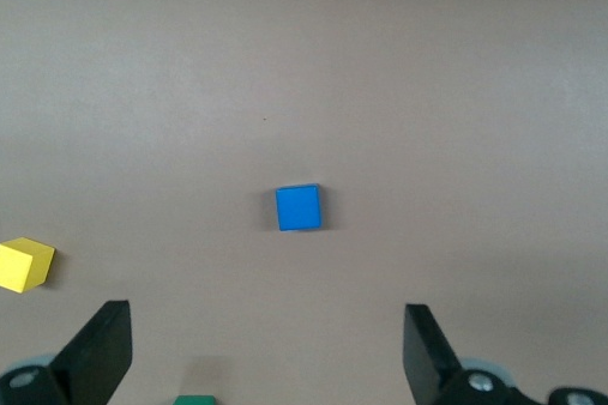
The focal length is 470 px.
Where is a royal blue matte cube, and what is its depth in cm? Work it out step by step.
Position in the image: (298, 201)
Endpoints: (297, 186), (300, 229)
Size in pixels = sqrt((300 - 297)^2 + (229 - 186)^2) = 43 px
Physical size: about 5.1 cm
Depth = focal length * physical size / size in pixels = 470 * 5.1 / 43 = 55.7 cm
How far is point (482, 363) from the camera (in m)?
0.581
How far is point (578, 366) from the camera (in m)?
0.572
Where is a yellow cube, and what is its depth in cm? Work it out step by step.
Position in the image: (20, 261)
Endpoints: (12, 289), (29, 238)
Size in pixels = sqrt((29 - 12)^2 + (289 - 238)^2) = 54 px
Physical size: about 6.9 cm
Depth = focal length * physical size / size in pixels = 470 * 6.9 / 54 = 60.1 cm
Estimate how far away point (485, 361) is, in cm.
58.1
